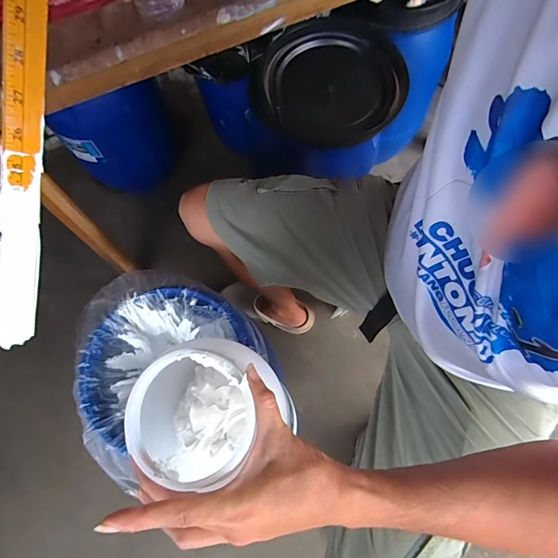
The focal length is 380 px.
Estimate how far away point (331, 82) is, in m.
0.720
